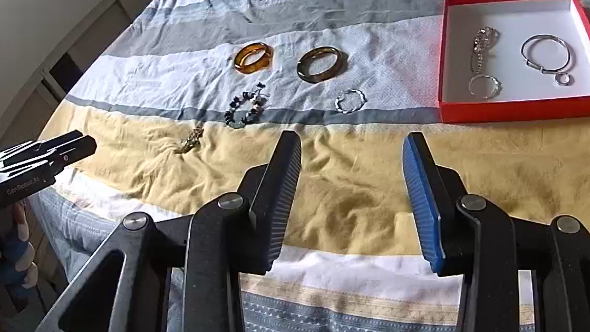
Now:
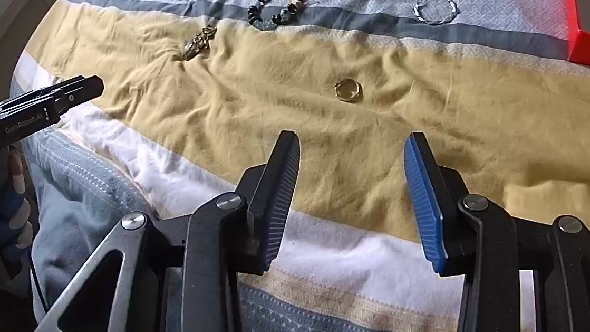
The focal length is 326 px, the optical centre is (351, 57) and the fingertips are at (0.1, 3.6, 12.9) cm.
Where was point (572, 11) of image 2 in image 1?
[441, 89]
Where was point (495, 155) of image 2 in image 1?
[385, 194]
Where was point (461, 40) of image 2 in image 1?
[365, 121]
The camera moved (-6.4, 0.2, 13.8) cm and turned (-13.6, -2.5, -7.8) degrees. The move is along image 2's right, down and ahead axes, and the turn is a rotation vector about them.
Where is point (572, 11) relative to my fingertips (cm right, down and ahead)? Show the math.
Same point in image 1: (441, 89)
Lens distortion: too large to triangulate
Depth ≈ 22.7 cm
Right of the camera ≈ 18.6 cm
Down from the camera ≈ -3.8 cm
From the fingertips = (right, down, depth) − fingertips = (18.6, -3.8, 22.7) − (0.1, 3.6, 12.9) = (18.5, -7.4, 9.8) cm
Between the fingers? no
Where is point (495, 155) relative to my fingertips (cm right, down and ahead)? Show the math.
Same point in image 1: (385, 194)
Lens distortion: too large to triangulate
Depth ≈ 20.2 cm
Right of the camera ≈ 9.9 cm
Down from the camera ≈ 6.8 cm
From the fingertips = (right, down, depth) − fingertips = (9.9, 6.8, 20.2) − (0.1, 3.6, 12.9) = (9.8, 3.2, 7.3) cm
Between the fingers? no
